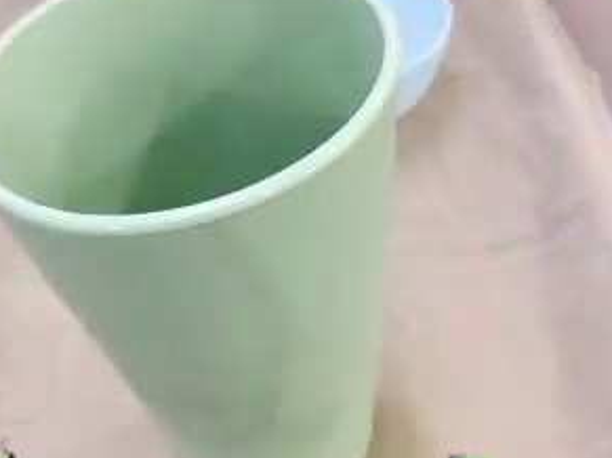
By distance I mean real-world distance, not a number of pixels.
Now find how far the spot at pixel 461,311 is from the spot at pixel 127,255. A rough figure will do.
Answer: 7 inches
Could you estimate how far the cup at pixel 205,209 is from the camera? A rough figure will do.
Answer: 4 inches
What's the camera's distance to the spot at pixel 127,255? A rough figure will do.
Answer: 5 inches
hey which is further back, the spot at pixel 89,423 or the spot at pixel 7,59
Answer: the spot at pixel 89,423
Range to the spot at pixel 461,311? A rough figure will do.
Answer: 11 inches
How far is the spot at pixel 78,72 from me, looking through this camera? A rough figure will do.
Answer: 7 inches
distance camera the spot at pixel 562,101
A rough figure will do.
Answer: 13 inches
